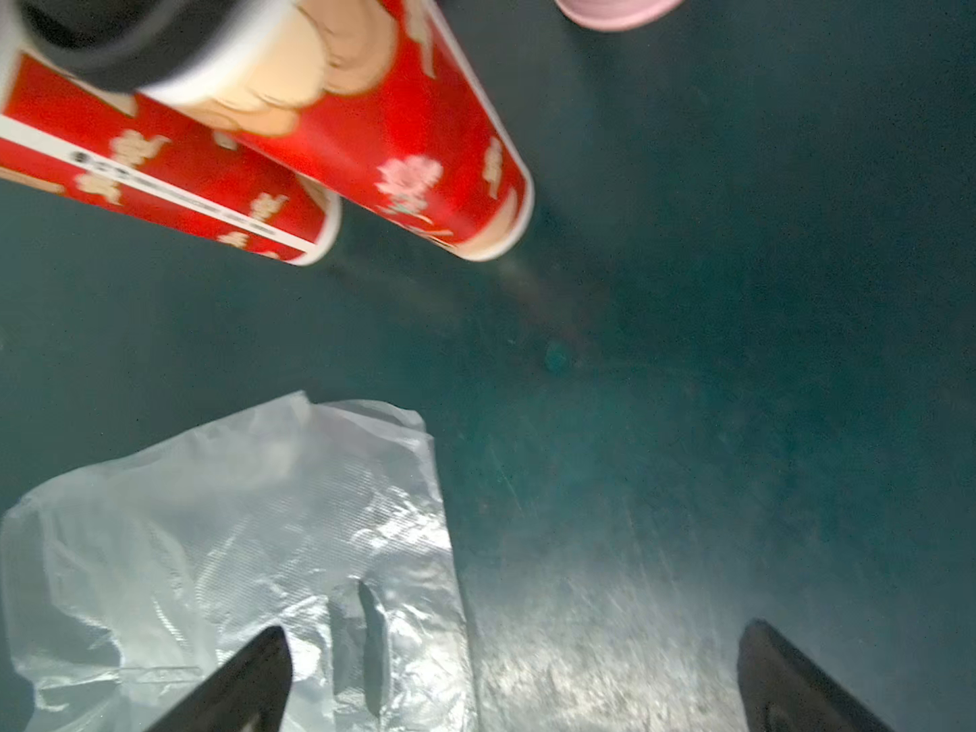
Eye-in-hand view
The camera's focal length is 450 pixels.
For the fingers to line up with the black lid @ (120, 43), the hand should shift 3.4 in left.
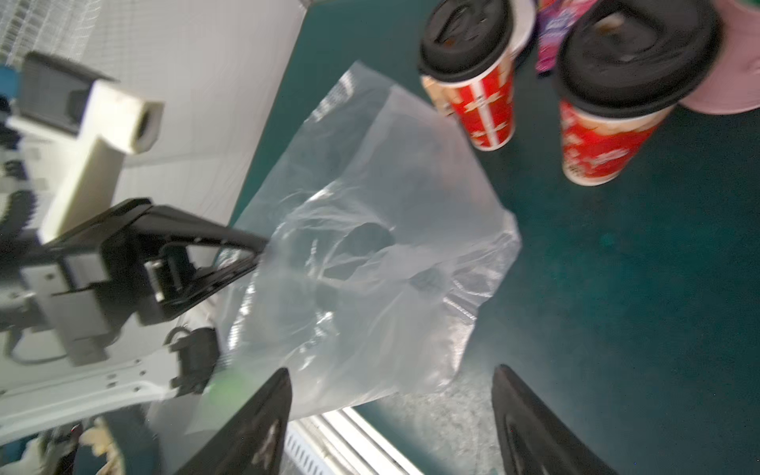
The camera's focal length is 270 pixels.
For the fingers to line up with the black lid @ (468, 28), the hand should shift 2.8 in right.
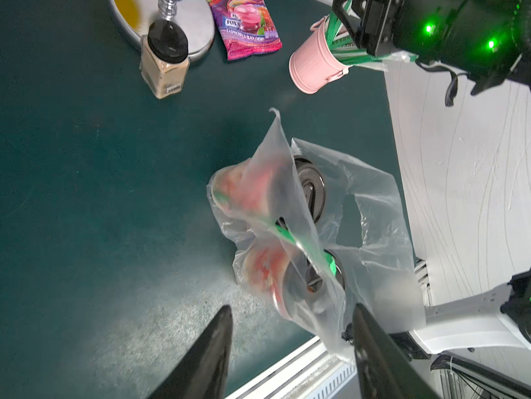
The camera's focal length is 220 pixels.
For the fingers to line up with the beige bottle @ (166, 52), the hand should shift 5.7 in left.
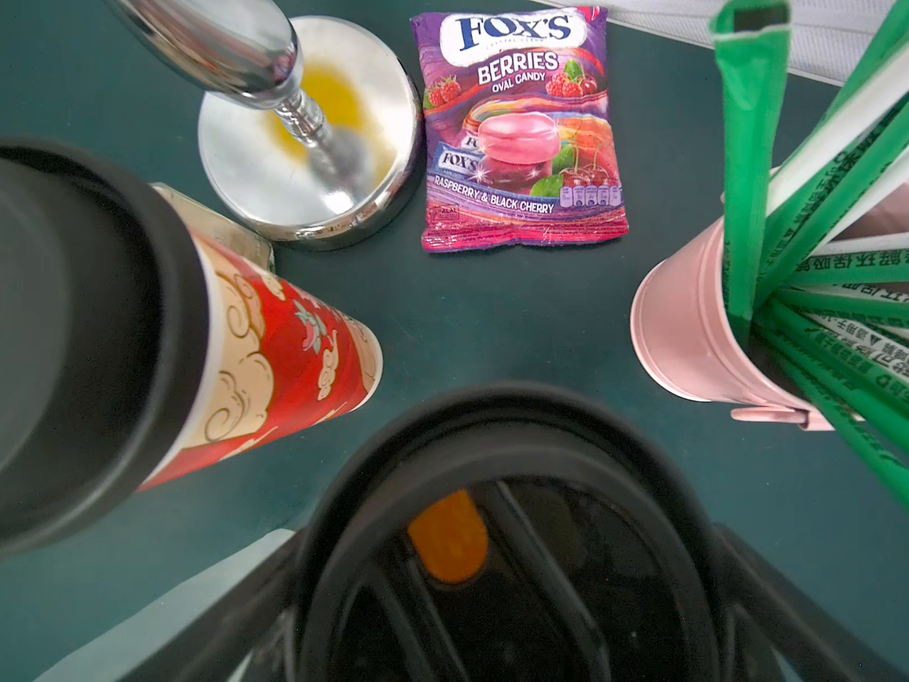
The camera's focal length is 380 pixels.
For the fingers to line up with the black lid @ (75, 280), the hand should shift 3.4 in left.
